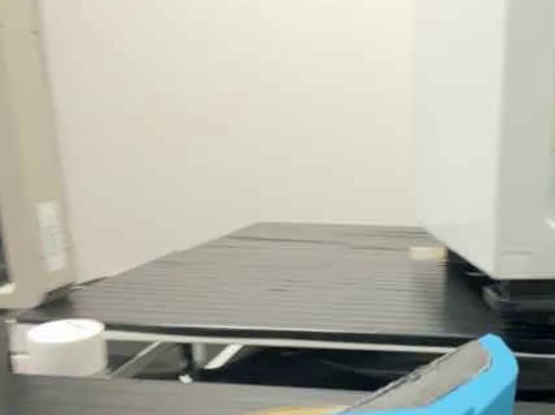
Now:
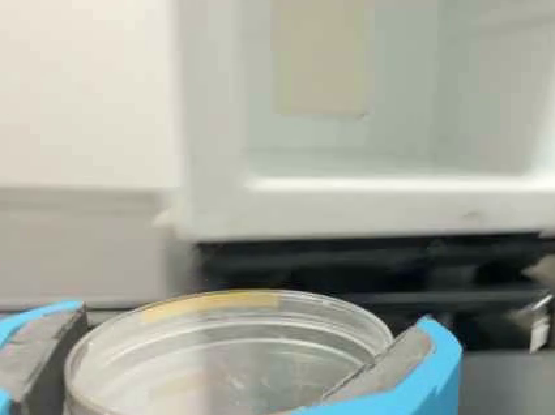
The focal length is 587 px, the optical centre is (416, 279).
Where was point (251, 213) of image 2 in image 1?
[548, 253]
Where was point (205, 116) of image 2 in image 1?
[517, 162]
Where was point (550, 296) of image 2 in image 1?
out of view
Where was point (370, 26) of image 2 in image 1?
out of view
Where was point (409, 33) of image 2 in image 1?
out of view
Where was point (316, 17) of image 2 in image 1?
out of view
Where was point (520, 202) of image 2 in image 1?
out of view
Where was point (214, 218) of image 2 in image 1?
[515, 258]
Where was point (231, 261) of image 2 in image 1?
[522, 299]
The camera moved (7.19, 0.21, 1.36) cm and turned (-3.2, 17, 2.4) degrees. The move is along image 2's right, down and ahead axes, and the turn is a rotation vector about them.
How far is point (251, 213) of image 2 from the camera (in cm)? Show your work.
In image 1: (548, 253)
Lens distortion: small
Without the rotation = (548, 253) rotated by (3.2, -17, -2.4) degrees = (370, 219)
Shift in x = 370 - 251 = 119 px
Pixels from centre = 370 - 416 = -46 px
Depth = (focal length · move right - pixels from centre · move ahead) / shift = (587 · 7.19 - (-46) · 1.36) / 119 = (4220.53 - (-62.56)) / 119 = 4283.09 / 119 = 36.0 cm
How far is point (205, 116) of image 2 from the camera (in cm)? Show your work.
In image 1: (517, 162)
Lens distortion: small
Without the rotation = (517, 162) rotated by (3.2, -17, -2.4) degrees = (336, 128)
Shift in x = 336 - 205 = 131 px
Pixels from centre = 336 - 416 = -80 px
Depth = (focal length · move right - pixels from centre · move ahead) / shift = (587 · 7.19 - (-80) · 1.36) / 131 = (4220.53 - (-108.8)) / 131 = 4329.33 / 131 = 33.0 cm
